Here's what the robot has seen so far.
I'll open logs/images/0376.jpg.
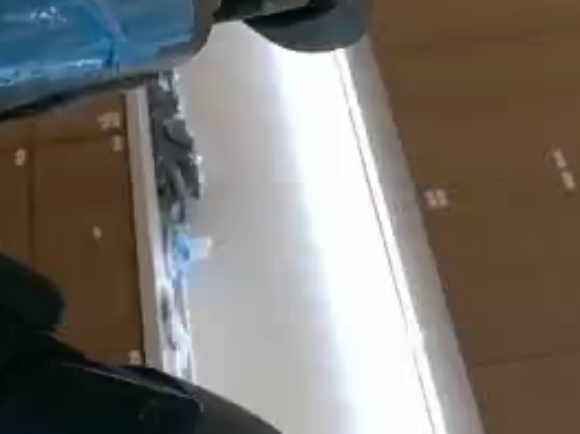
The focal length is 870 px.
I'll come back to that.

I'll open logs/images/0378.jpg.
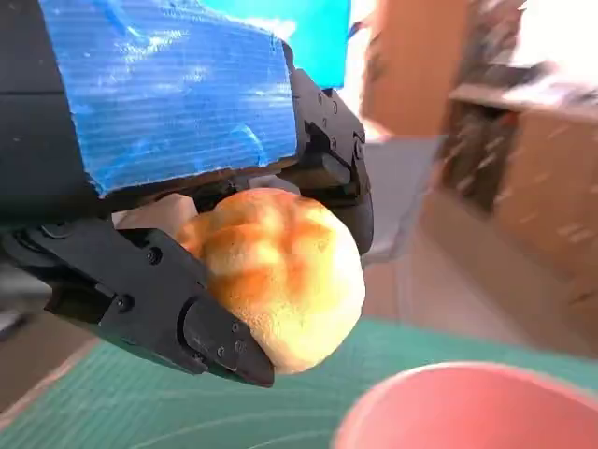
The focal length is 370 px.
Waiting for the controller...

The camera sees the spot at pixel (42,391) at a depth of thirty centimetres.
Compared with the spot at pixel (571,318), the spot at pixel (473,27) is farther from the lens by one hundred eighteen centimetres.
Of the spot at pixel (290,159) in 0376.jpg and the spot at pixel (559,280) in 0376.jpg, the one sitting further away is the spot at pixel (290,159) in 0376.jpg.
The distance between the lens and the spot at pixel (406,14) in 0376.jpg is two hundred fifty-four centimetres.
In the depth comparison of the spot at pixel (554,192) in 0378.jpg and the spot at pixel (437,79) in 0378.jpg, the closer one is the spot at pixel (554,192) in 0378.jpg.
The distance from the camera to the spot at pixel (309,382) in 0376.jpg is two hundred twenty centimetres.
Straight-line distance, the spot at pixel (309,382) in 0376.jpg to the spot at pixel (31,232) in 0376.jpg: eighty centimetres.
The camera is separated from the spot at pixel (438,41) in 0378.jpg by two hundred eighty-nine centimetres.
